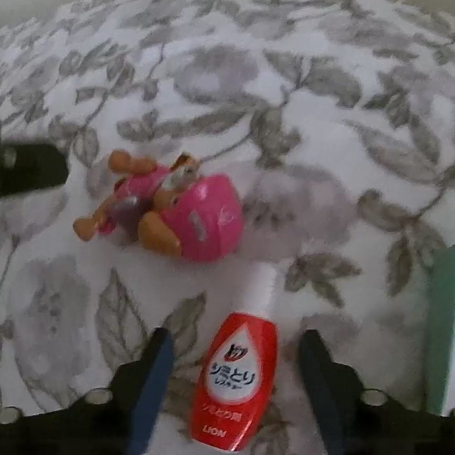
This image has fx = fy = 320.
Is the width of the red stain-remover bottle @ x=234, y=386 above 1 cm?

yes

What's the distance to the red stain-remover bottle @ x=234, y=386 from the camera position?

It's roughly 10.5 cm from the lens.

